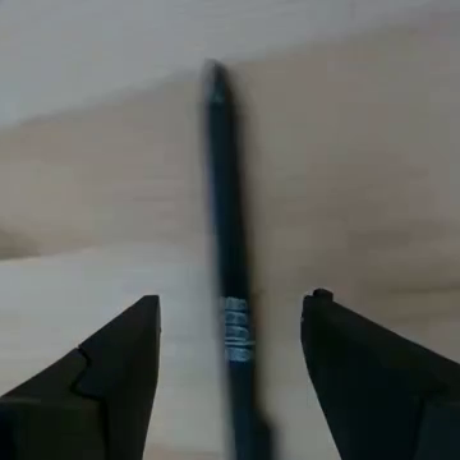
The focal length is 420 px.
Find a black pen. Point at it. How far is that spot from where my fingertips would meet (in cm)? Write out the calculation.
Where the fingertips would meet: pixel (225, 307), depth ≈ 11.0 cm
Black pen: pixel (225, 243), depth ≈ 12.5 cm
Ahead = object depth − fingertip depth = 12.5 − 11.0 = 1.5 cm
Right of the fingertips ≈ 0.1 cm
Down from the fingertips ≈ -1.7 cm
Total distance = √(ahead² + right² + down²) = √(1.5² + 0.1² + (-1.7)²) = 2.3 cm
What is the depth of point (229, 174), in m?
0.123
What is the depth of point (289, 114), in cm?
11.8
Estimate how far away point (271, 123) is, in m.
0.121
